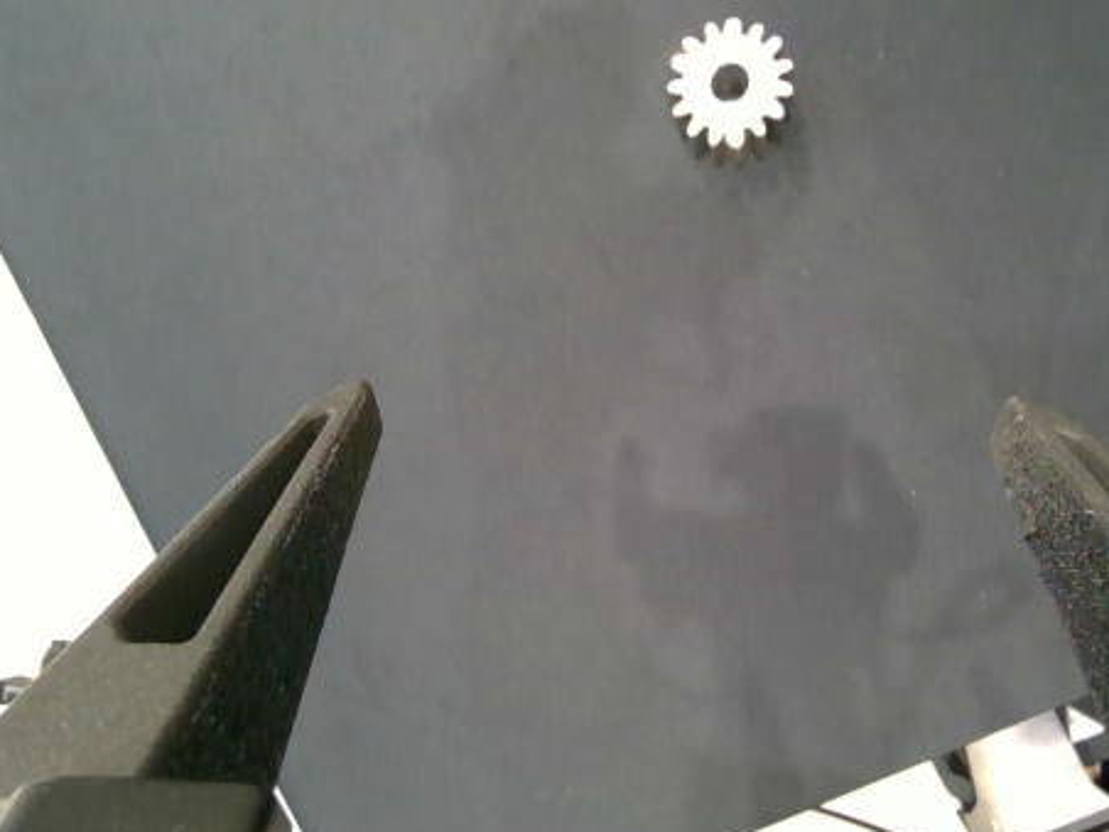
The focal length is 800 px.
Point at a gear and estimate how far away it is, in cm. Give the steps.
Position in the image: (732, 87)
Edges: (668, 84), (791, 84)
Span in pixels = 791 - 668 = 123 px
True span ~ 4.9 cm
Depth = focal length * true span / span in pixels = 800 * 4.9 / 123 = 31.9 cm
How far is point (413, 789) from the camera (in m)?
0.402
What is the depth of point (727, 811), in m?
0.378
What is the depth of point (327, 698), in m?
0.404
